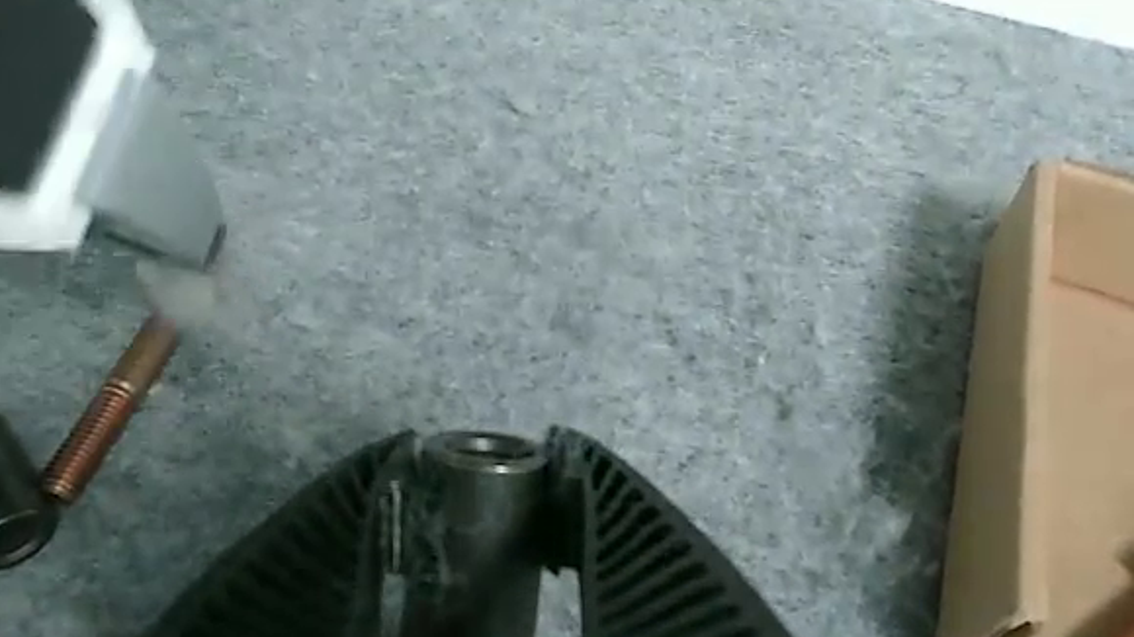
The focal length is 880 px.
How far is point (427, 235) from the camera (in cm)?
26.8
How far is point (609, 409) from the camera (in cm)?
22.9
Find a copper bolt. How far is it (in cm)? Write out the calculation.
Position in the image: (102, 424)
Edge pixels: (52, 497), (170, 322)
Apparent size = √((170 - 52)² + (497 - 322)²) = 211 px
Real size ≈ 5.0 cm
Depth = focal length × real size / apparent size = 880 × 5.0 / 211 = 20.9 cm
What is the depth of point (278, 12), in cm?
35.1
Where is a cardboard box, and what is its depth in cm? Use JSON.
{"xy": [1041, 542], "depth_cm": 17.2}
